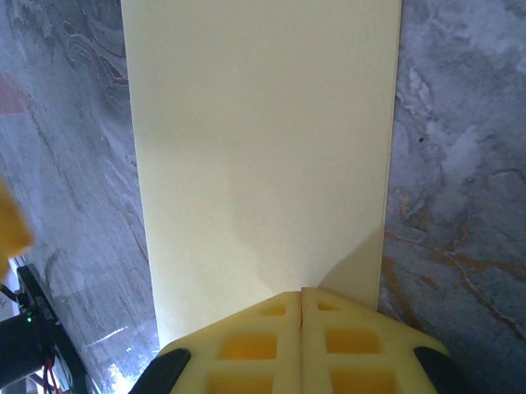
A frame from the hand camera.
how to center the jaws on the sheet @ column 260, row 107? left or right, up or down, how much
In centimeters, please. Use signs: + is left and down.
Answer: (1.1, -4.7)
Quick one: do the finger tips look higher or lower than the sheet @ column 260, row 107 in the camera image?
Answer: lower
